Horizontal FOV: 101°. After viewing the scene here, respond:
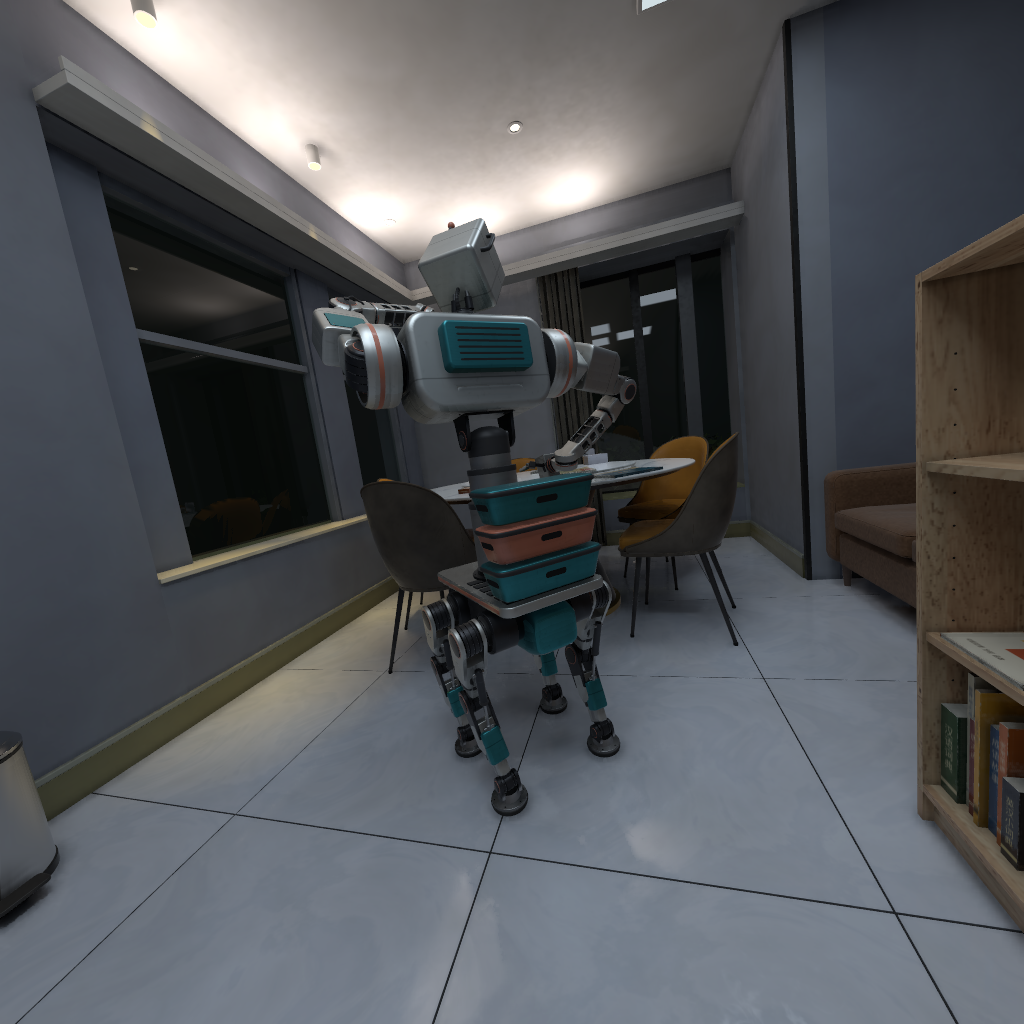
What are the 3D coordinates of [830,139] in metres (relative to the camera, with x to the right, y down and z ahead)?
(1.496, -1.749, 1.961)

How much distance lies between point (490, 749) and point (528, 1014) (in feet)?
1.487

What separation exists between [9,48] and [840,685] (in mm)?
3398

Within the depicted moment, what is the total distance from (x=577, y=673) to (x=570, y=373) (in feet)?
2.978

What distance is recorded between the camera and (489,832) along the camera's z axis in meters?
1.017

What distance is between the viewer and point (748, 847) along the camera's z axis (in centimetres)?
89.6

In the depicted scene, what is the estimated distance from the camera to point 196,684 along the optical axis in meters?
1.710

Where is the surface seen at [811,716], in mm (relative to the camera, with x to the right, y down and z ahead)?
(903, 616, 1259)

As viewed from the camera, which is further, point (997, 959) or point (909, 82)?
point (909, 82)

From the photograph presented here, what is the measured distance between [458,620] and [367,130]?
2.634 metres

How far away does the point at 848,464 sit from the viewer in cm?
215.7

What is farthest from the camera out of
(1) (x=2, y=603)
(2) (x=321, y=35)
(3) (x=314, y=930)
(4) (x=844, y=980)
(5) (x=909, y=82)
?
(5) (x=909, y=82)

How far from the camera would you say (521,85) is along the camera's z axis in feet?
6.842

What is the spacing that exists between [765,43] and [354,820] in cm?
363.8

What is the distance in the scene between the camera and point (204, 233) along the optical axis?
211.0 centimetres

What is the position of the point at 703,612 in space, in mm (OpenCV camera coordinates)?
(950, 499, 2072)

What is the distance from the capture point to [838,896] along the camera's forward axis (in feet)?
2.570

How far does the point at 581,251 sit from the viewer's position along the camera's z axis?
10.049 feet

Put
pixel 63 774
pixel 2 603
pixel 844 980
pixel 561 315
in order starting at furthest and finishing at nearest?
pixel 561 315 > pixel 63 774 > pixel 2 603 > pixel 844 980

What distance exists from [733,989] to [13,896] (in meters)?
1.549

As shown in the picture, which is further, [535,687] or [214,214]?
[214,214]

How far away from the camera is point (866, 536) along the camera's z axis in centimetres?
176.0

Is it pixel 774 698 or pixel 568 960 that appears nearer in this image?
pixel 568 960
